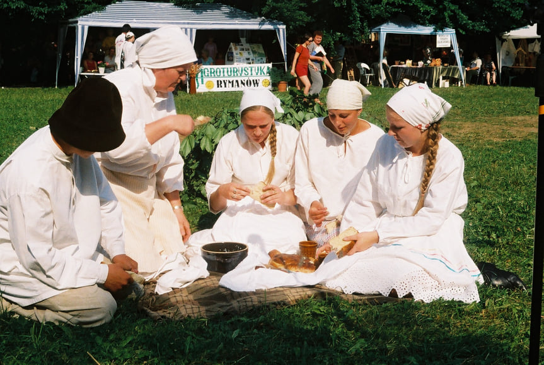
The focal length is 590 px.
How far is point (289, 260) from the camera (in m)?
4.52
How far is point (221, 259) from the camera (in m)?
4.35
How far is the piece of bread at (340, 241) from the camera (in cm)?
432.8
